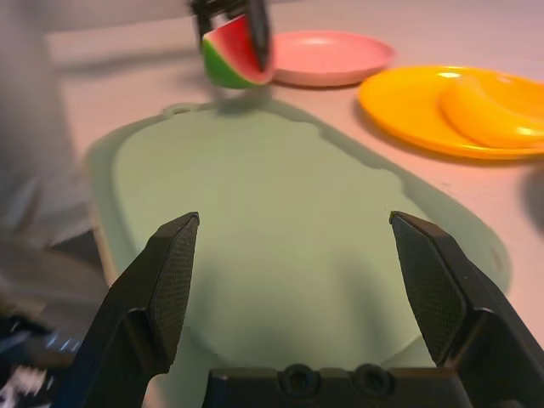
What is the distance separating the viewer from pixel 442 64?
43.6cm

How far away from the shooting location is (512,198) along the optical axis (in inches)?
9.65

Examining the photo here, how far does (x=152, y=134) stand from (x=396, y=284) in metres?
0.252

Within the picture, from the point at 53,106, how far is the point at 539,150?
3.770 feet

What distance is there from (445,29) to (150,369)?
656 millimetres

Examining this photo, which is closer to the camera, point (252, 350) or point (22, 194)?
point (252, 350)

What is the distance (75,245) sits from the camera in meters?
1.232

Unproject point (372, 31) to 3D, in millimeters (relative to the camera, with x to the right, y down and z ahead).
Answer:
(178, -289, 558)

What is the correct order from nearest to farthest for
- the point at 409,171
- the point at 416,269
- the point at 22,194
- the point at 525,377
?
the point at 525,377 → the point at 416,269 → the point at 409,171 → the point at 22,194

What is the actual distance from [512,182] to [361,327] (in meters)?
0.184

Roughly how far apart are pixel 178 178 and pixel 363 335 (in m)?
0.180

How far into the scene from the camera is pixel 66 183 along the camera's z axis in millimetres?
1142

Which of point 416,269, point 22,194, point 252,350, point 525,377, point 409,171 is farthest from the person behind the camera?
point 22,194

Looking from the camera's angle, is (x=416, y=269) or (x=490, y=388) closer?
(x=490, y=388)

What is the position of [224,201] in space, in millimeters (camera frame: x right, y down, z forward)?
(-31, -1, 249)

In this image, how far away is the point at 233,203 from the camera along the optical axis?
0.247 metres

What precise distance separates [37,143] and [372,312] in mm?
1168

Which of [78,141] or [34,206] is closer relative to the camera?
[78,141]

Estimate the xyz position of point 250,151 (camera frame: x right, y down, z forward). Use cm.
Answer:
(-1.5, -4.5, 29.6)

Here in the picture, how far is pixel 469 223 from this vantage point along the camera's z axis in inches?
8.93

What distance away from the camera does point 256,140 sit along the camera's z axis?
0.309 m

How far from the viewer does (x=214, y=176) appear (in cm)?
27.0

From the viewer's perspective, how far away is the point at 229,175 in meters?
0.271
